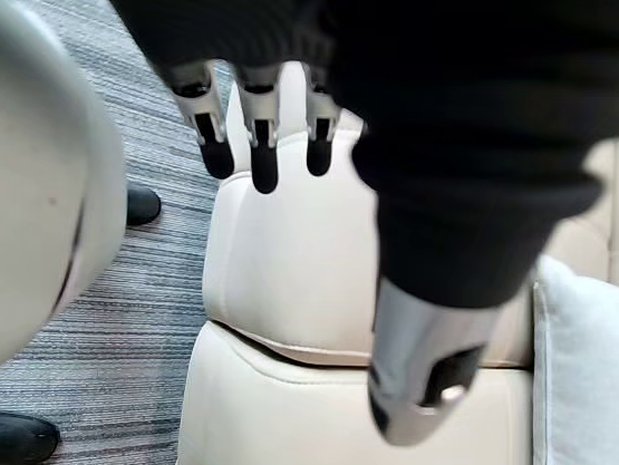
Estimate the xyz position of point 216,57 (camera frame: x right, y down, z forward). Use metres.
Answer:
(-0.019, -0.036, 0.070)

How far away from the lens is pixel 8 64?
110 millimetres

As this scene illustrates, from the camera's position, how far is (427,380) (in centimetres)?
7.7

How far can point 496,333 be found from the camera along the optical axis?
15.60 inches

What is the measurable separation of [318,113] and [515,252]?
3.94 inches

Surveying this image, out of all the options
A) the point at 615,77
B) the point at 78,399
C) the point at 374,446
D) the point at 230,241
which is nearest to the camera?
the point at 615,77

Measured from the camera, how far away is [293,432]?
0.283m

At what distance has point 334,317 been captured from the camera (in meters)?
0.288

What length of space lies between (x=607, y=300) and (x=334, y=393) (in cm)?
33.1

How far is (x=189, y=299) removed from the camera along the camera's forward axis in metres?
0.606

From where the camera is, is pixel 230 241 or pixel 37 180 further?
pixel 230 241

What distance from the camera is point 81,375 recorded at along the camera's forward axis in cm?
51.3

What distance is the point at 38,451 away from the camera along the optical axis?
1.534ft

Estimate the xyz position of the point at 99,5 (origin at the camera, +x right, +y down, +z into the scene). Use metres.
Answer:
(-0.350, -0.379, 0.567)

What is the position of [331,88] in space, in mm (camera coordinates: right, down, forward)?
(4, -26, 62)

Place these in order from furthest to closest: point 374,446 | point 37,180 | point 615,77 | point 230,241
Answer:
point 230,241
point 374,446
point 37,180
point 615,77

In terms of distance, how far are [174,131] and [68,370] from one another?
428 mm

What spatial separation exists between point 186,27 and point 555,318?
470mm

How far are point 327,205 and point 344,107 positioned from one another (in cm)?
24.0

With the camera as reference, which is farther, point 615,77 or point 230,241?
point 230,241

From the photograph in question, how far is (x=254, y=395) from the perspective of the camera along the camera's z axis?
31.0 cm

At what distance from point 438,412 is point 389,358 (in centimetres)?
2.0

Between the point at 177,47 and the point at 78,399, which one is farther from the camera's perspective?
the point at 78,399
